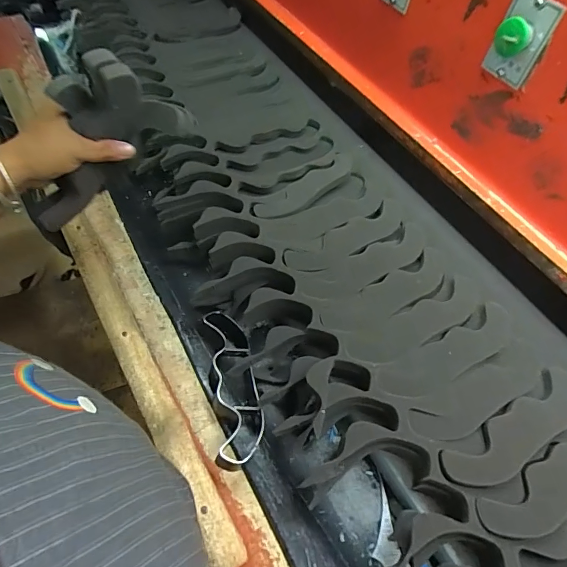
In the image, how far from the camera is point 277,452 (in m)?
0.51

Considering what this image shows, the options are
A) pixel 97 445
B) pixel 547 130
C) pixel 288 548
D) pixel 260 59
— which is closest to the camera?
pixel 97 445

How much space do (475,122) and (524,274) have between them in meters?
0.25

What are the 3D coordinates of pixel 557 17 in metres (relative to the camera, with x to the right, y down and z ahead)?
(0.293, -0.284, 0.442)

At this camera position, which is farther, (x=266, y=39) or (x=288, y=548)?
(x=266, y=39)

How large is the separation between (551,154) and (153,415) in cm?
56.1

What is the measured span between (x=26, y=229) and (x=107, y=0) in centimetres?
100.4

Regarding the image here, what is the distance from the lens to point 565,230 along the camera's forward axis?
1.761ft

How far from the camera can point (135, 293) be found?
1.979ft

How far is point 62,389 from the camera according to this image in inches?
11.51

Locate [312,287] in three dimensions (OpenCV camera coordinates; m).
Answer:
(0.038, 0.006, 0.550)

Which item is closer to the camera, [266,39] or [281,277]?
[281,277]

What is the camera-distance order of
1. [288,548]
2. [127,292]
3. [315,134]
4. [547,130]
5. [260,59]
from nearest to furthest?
[288,548] < [547,130] < [127,292] < [315,134] < [260,59]

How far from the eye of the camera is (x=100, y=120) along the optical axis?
413mm

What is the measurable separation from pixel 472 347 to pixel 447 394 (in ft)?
0.25

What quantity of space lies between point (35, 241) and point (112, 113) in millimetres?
1396

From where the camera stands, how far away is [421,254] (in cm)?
59.0

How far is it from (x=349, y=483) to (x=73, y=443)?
0.36 metres

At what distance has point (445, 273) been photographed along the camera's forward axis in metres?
0.58

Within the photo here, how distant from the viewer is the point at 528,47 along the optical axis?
1.552 ft

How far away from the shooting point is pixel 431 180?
0.69 m

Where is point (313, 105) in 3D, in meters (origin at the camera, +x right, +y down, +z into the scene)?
(0.058, -0.342, 0.795)

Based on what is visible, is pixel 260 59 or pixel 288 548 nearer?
pixel 288 548
